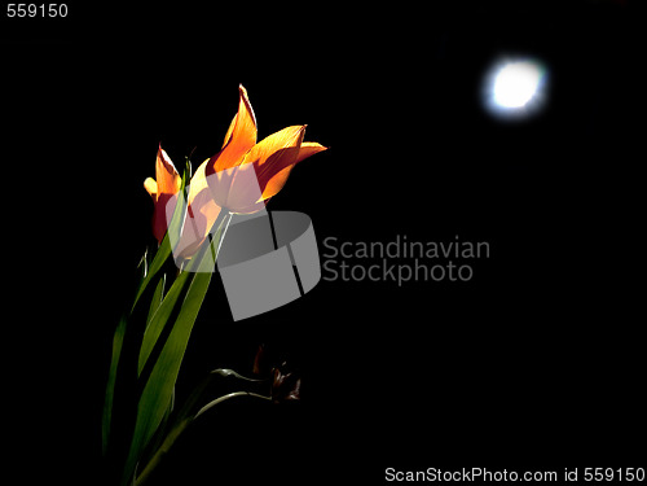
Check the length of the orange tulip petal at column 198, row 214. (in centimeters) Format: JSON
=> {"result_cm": 6.8}
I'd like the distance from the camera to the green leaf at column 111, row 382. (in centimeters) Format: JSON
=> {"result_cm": 47.6}
